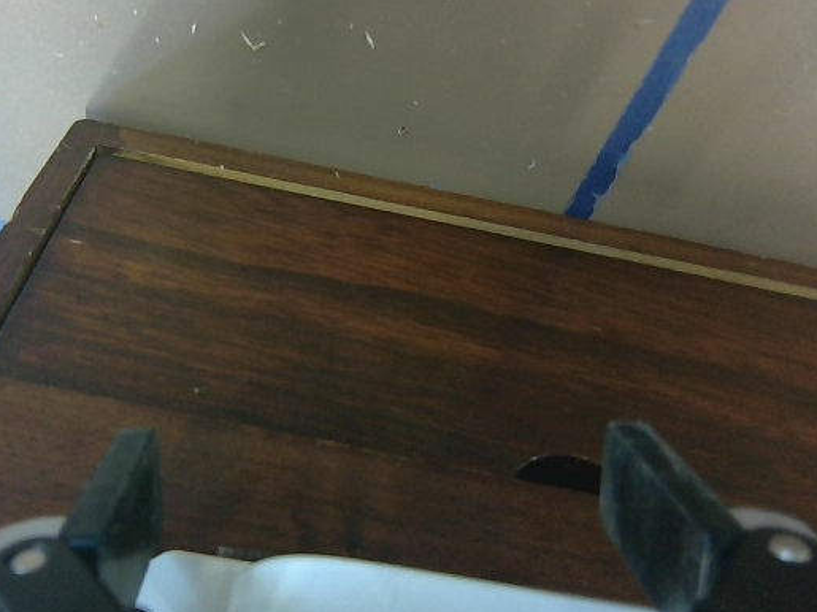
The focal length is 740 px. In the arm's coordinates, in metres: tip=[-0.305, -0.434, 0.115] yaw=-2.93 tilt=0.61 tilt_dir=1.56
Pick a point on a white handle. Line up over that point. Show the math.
White handle: pixel (332, 592)
Going straight down, the gripper lands at: (421, 100)
Gap right in the picture ≈ -0.006 m
Gap up in the picture ≈ -0.012 m
Picture right, in the arm's axes = (cos(yaw), sin(yaw)) = (cos(-2.93), sin(-2.93)) = (-0.978, -0.210)
Picture up, in the arm's axes = (-sin(yaw), cos(yaw)) = (0.210, -0.978)
Move = gap right × picture right + gap up × picture up = -0.006 × (-0.978, -0.210) + (-0.012) × (0.210, -0.978) = (0.003, 0.013) m
Goal = tip + move = (-0.305, -0.434) + (0.003, 0.013) = (-0.302, -0.421) m
Distance to move = √(0.003² + 0.013²) = 0.013 m
Lined up already (within 0.02 m)? 0.013 < 0.02, so yes
